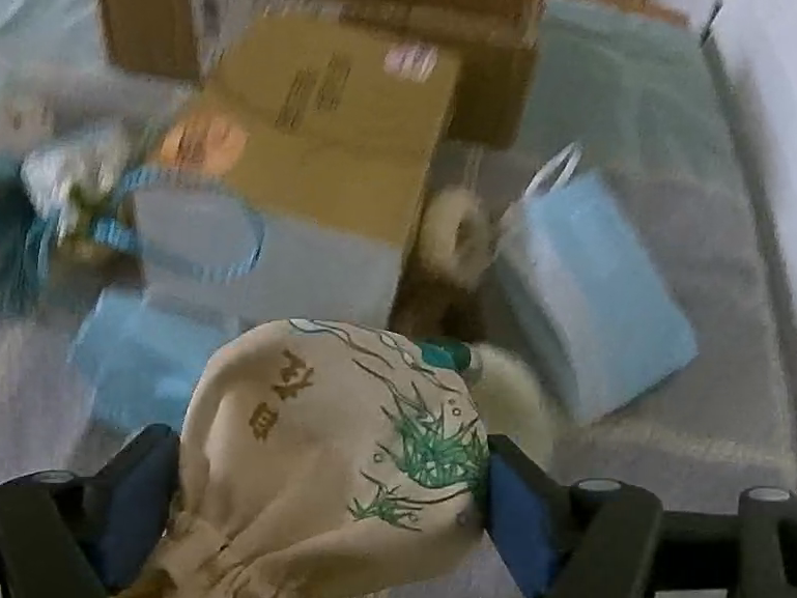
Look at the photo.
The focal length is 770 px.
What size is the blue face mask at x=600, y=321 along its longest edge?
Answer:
8.6 centimeters
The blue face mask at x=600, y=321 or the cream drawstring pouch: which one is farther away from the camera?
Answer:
the blue face mask
